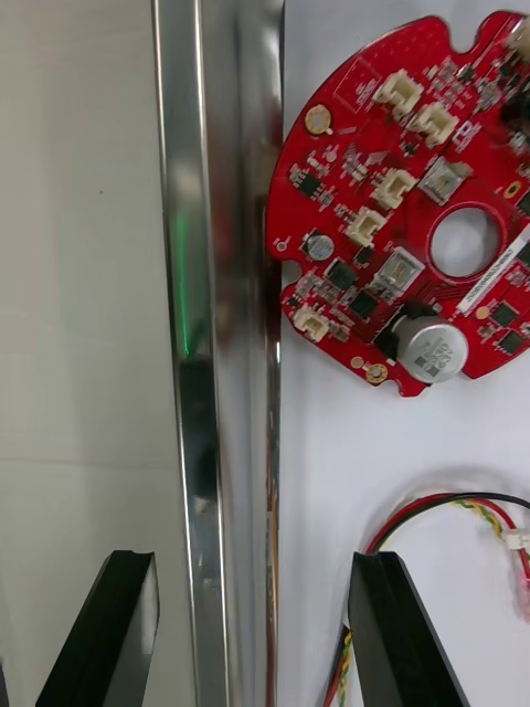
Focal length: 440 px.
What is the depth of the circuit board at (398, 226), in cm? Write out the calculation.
Real size ≈ 8.9 cm
Edges: (398, 29), (398, 384)
Size in pixels = 384 − 29 = 355 px
Distance = focal length × real size / size in pixels = 440 × 8.9 / 355 = 11.0 cm
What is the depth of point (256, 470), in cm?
13.6
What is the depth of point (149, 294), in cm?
13.6
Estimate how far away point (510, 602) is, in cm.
14.6
